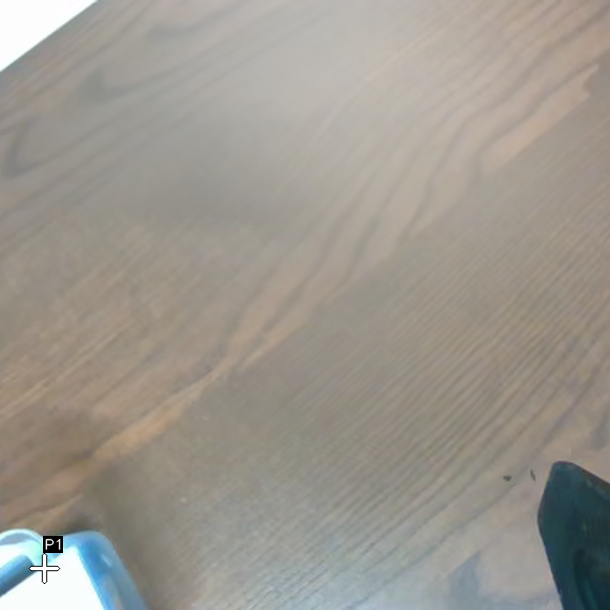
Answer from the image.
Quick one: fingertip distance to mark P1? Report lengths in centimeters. Right now, mark P1 is 31.0 cm from the gripper tips.
